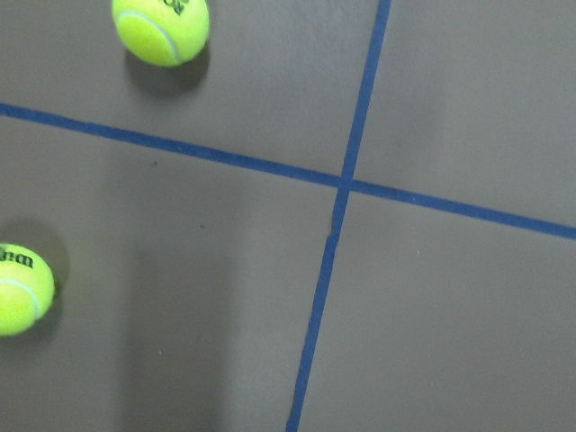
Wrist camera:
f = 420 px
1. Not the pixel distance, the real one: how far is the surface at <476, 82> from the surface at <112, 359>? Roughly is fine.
It comes to 384 mm.
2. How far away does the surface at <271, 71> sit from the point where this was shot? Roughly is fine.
Looks like 345 mm.
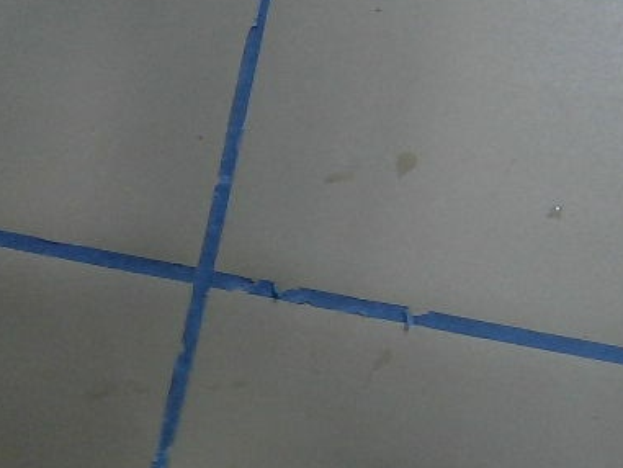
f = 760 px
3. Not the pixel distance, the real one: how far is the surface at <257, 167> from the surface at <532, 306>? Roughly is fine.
It comes to 187 mm.
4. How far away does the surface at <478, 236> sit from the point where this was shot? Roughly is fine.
Looks like 448 mm.
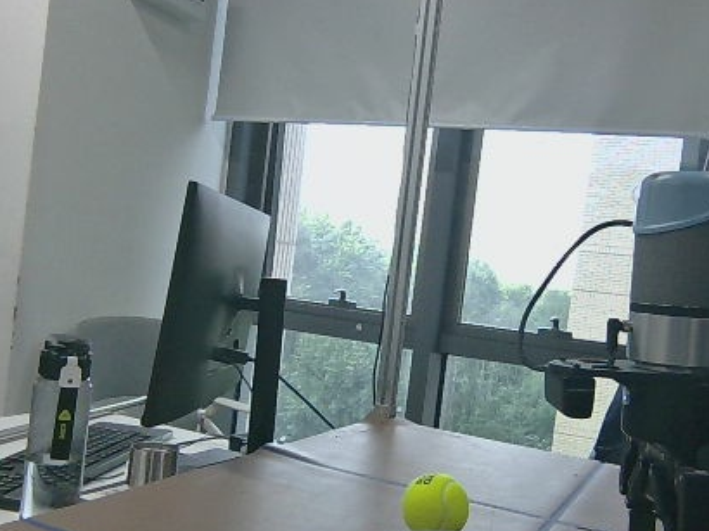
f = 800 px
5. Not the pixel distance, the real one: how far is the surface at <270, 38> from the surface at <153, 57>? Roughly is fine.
It comes to 448 mm.
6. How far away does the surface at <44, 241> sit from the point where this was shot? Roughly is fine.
Looks like 2333 mm.
